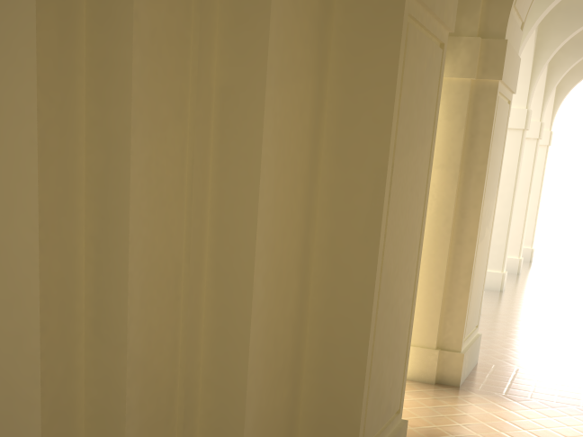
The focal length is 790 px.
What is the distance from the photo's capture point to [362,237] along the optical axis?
17.4 ft

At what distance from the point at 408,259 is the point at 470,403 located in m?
3.43

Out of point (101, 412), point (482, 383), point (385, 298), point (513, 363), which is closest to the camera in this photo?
point (101, 412)

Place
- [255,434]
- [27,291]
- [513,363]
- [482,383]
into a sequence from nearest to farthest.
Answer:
[27,291] < [255,434] < [482,383] < [513,363]

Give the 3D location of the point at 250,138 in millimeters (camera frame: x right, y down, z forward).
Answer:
(-222, -424, 4483)

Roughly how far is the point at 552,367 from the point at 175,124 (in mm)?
8375

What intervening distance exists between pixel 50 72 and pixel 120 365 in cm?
140

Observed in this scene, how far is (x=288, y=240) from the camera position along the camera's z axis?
195 inches

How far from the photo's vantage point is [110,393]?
13.1ft

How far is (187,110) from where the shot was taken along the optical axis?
4.36 m

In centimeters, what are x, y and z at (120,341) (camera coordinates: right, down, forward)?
(-87, 61, 395)

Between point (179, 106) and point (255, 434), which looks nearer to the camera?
point (179, 106)

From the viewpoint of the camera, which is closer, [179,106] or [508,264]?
[179,106]

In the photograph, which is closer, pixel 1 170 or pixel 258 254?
pixel 1 170

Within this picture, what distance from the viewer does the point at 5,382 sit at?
149 inches

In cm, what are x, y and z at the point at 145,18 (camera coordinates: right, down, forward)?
(-67, -90, 393)

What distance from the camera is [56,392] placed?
3834mm

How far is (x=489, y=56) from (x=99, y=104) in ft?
20.9

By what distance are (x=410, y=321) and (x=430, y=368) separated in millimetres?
3280

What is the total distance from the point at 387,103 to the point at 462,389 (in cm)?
524

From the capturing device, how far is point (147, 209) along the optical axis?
4.04m

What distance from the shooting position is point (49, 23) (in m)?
3.69

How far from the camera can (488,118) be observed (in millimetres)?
9398
